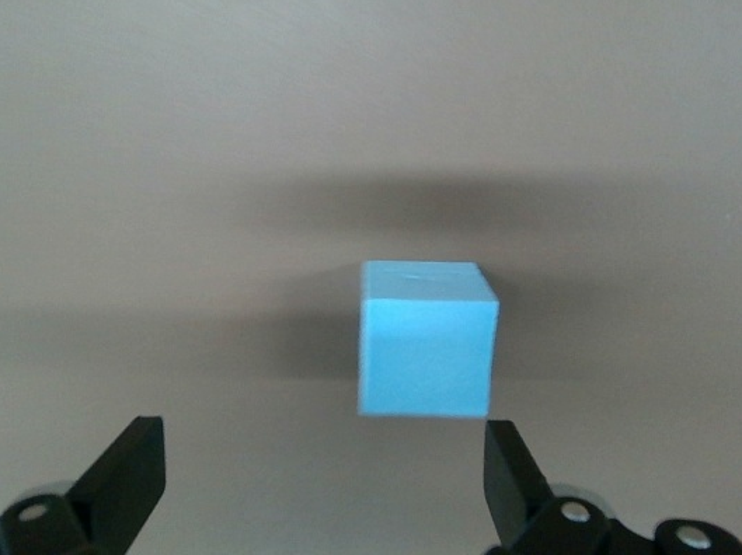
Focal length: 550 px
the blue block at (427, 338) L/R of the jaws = right
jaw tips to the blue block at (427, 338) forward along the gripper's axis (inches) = 3.1
